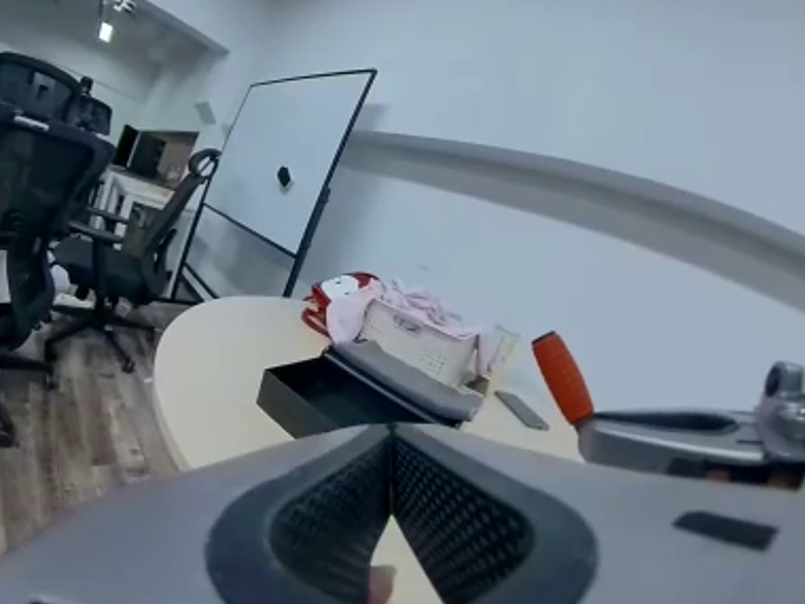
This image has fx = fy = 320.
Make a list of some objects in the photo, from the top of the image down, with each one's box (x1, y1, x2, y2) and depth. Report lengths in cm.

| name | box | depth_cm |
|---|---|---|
| whiteboard | [205, 70, 375, 254] | 153.9 |
| black office chair | [44, 148, 220, 373] | 107.3 |
| red and white plush toy | [301, 271, 383, 337] | 76.8 |
| black open box | [256, 350, 460, 439] | 48.0 |

